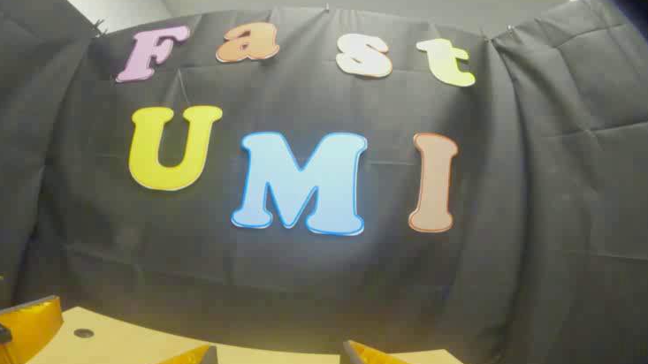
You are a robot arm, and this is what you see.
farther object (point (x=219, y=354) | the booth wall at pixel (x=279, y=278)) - The booth wall at pixel (x=279, y=278)
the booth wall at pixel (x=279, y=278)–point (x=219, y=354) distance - 10.7 inches
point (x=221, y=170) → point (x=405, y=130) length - 21.9 inches
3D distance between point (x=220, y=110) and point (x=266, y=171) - 10.8 inches
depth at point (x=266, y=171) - 29.9 inches
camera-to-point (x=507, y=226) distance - 29.9 inches
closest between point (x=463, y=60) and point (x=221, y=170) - Point (x=221, y=170)
